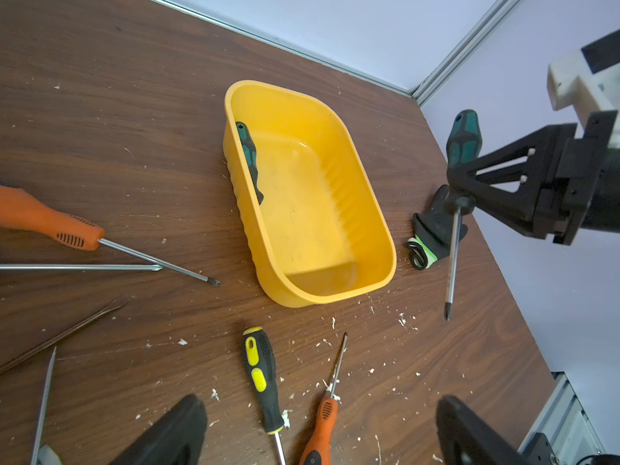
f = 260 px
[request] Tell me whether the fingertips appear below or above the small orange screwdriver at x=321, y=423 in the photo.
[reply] Above.
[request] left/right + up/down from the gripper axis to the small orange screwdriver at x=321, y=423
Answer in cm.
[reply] right: 0.4, then down: 15.6
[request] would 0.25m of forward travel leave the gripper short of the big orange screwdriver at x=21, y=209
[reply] No.
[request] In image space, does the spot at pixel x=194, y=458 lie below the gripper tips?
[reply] Yes.
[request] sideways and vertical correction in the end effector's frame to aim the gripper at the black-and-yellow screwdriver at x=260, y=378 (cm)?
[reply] left: 4.9, then down: 10.4
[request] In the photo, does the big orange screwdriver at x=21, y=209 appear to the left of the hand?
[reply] Yes.
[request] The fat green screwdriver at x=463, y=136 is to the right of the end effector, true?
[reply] Yes.
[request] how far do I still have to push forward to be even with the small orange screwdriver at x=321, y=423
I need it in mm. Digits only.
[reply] 88
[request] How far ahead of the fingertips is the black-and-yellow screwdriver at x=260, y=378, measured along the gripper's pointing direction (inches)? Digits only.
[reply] 3.6
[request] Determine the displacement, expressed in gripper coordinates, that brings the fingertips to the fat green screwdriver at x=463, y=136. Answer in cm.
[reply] right: 14.6, then up: 6.6, then forward: 21.8
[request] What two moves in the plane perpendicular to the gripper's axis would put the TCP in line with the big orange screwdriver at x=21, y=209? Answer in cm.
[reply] left: 20.8, then up: 3.1
